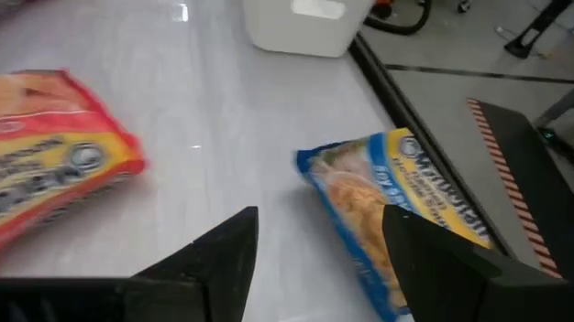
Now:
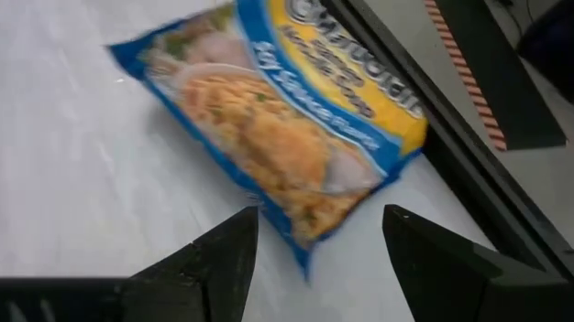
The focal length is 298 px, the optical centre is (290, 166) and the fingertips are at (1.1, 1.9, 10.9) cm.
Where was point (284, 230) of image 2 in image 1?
[379, 296]
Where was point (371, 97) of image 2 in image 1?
[451, 219]
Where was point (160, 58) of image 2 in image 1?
[319, 162]
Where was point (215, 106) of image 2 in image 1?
[349, 199]
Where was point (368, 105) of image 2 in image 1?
[448, 224]
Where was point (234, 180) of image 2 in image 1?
[349, 251]
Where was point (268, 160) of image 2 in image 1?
[379, 242]
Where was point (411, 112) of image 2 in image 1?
[480, 237]
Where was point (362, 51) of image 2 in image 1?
[446, 186]
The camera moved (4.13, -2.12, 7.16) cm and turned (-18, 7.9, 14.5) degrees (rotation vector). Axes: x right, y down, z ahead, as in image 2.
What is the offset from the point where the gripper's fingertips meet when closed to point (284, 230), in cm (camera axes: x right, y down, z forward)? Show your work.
Same point in image 1: (379, 296)
Lens distortion: small
Corrected for the turn = (379, 296) rotated by (18, -7.9, -14.5) degrees = (347, 175)
Shift in x = 347 - 284 = 63 px
Pixels from centre = 347 - 290 = 57 px
Depth = (focal length * move right - pixels from centre * move ahead) / shift = (298 * 4.13 - 57 * 7.16) / 63 = (1230.74 - 408.12) / 63 = 822.62 / 63 = 13.1 cm
Right of the camera = (x - centre x) * depth / focal length = (284 - 290) * 13.1 / 298 = -0.3 cm
Down from the camera = (y - centre y) * depth / focal length = (230 - 166) * 13.1 / 298 = 2.8 cm
From the fingertips = (right, down, depth) - fingertips = (-0.3, 2.8, 13.1) - (1.1, 1.9, 10.9) = (-1.4, 0.9, 2.2) cm
Between the fingers? no
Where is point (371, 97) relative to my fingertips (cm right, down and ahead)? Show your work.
Same point in image 1: (451, 219)
Lens distortion: small, but the shift is too small to rely on once the turn is undone
Depth ≈ 15.4 cm
Right of the camera = (x - centre x) * depth / focal length = (371 - 290) * 15.4 / 298 = 4.2 cm
Down from the camera = (y - centre y) * depth / focal length = (97 - 166) * 15.4 / 298 = -3.6 cm
From the fingertips = (right, down, depth) - fingertips = (4.2, -3.6, 15.4) - (1.1, 1.9, 10.9) = (3.1, -5.5, 4.5) cm
Between the fingers? no
